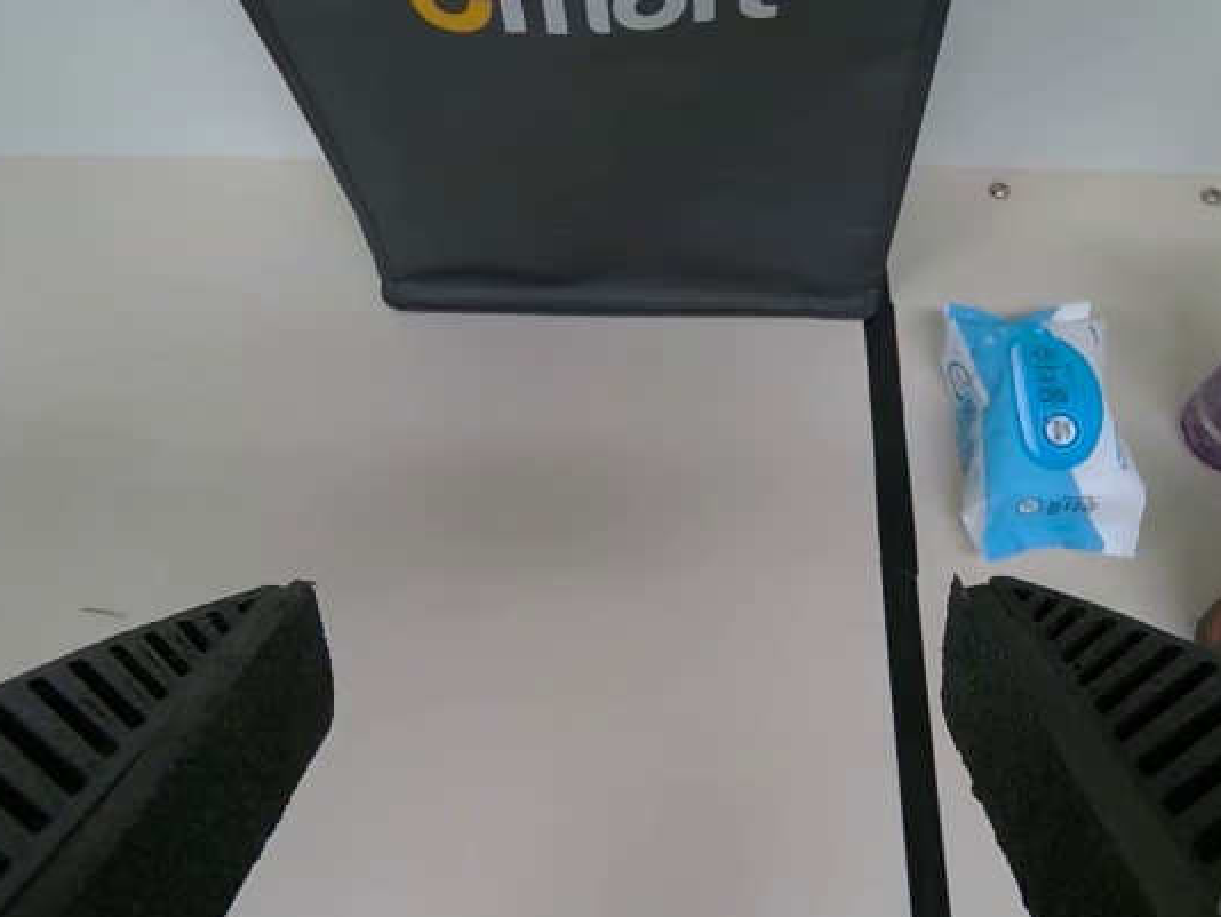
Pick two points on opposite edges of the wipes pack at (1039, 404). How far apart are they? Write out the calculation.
Real size ~ 12.7 cm
Edges: (1028, 315), (1059, 546)
Apparent size = sqrt((1059 - 1028)**2 + (546 - 315)**2) = 233 px
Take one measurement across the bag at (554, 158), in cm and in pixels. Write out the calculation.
Real size ~ 28.9 cm
Edges: (330, 158), (911, 158)
Apparent size = 911 - 330 = 581 px
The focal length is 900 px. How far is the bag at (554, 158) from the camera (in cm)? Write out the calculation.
Distance = focal length * real size / apparent size = 900 * 28.9 / 581 = 44.8 cm
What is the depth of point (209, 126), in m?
0.57
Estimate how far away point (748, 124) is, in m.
0.42
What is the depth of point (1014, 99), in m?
0.55
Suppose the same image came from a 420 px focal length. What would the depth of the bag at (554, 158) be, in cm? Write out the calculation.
Distance = focal length * real size / apparent size = 420 * 28.9 / 581 = 20.9 cm
